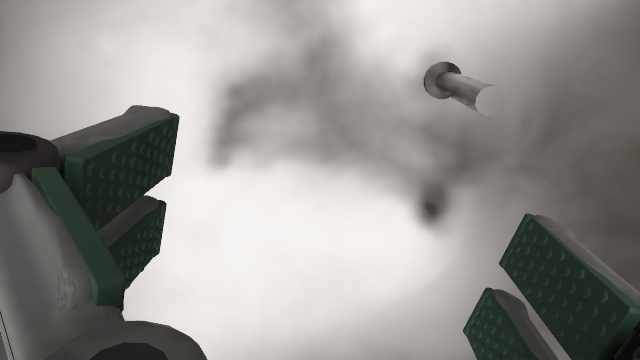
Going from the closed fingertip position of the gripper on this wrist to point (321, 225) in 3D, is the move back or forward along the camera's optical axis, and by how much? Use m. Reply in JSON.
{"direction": "forward", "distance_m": 0.045}

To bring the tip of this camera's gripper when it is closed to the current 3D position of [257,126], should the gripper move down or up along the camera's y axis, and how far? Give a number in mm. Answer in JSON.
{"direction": "up", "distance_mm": 40}

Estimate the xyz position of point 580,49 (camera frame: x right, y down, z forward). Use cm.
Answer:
(9.8, -4.9, 14.3)

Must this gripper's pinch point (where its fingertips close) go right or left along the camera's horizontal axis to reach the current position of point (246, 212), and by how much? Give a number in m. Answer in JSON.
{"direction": "left", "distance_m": 0.038}

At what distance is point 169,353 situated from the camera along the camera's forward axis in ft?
0.128

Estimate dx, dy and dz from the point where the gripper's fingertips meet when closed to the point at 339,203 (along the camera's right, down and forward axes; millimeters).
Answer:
(4, -7, 41)

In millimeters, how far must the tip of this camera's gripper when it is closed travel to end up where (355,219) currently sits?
45

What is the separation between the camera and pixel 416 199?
16.7cm

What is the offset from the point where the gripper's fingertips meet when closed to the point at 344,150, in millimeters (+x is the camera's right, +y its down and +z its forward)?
(5, -30, 32)

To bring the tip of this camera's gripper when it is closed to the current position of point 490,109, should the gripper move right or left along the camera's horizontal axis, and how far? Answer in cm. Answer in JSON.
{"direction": "right", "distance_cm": 4.1}

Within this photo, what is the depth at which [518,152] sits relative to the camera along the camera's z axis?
6.21 inches

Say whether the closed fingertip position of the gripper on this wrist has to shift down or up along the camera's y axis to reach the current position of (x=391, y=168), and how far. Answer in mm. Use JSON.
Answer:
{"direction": "up", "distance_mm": 23}

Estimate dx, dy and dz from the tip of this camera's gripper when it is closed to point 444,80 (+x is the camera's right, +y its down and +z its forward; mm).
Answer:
(38, -52, 5)

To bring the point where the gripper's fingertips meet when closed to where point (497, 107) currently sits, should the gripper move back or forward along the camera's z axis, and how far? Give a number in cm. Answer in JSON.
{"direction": "back", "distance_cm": 2.5}

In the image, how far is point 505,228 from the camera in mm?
170

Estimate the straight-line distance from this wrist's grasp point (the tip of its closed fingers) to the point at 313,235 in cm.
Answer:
4.9

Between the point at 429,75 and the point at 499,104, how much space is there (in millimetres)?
47

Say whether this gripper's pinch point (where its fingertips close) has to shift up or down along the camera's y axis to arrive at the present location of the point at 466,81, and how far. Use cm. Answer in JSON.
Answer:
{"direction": "up", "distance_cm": 4.7}
